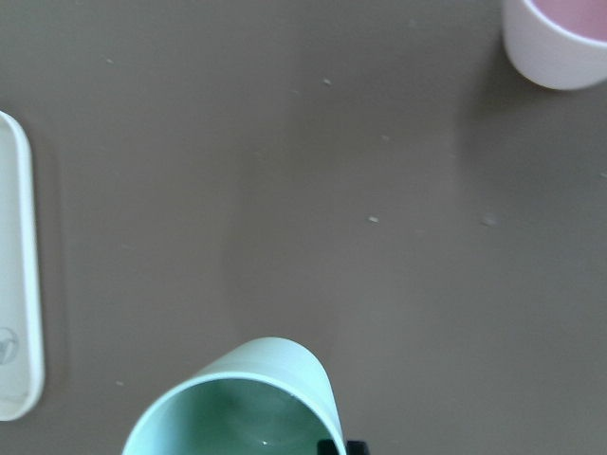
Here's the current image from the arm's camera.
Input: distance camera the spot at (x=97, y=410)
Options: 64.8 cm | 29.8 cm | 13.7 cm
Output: 29.8 cm
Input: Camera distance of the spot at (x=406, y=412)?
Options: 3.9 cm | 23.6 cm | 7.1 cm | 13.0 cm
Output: 23.6 cm
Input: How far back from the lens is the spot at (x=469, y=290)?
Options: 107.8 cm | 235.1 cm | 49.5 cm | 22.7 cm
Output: 22.7 cm
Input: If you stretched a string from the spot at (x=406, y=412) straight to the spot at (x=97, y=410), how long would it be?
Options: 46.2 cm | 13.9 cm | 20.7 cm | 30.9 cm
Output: 20.7 cm
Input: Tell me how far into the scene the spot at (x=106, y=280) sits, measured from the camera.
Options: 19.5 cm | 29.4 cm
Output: 29.4 cm
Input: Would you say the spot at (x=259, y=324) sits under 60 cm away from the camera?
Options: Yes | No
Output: Yes
